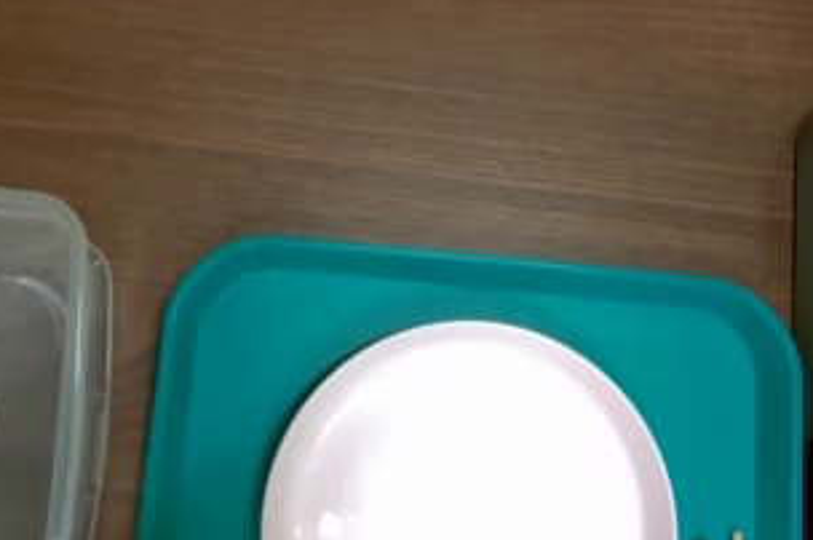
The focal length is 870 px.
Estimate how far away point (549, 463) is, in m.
0.405
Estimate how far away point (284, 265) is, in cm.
41.4
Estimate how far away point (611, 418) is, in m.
0.402
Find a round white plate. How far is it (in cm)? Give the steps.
Position in the image: (472, 514)
Opposite edges: (263, 537), (675, 537)
Span in pixels = 675 - 263 = 412 px
Real span ≈ 18.6 cm
Depth = focal length · real span / span in pixels = 870 · 18.6 / 412 = 39.3 cm
